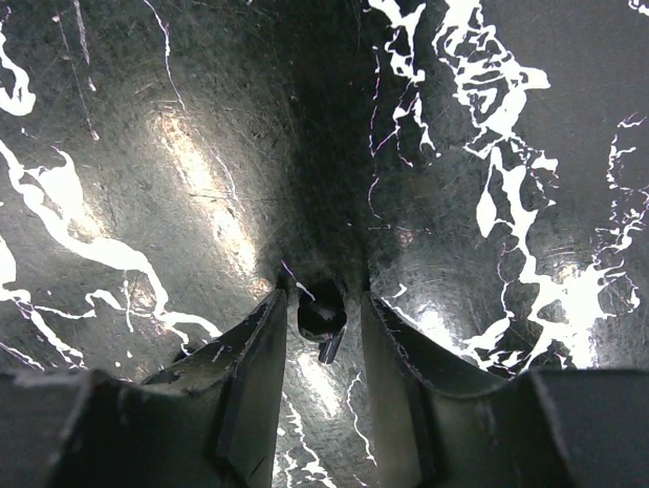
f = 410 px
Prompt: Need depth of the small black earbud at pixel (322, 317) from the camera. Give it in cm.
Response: 15.2 cm.

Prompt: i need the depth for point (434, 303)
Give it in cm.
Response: 15.3 cm.

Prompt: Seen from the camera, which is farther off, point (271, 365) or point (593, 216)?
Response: Point (593, 216).

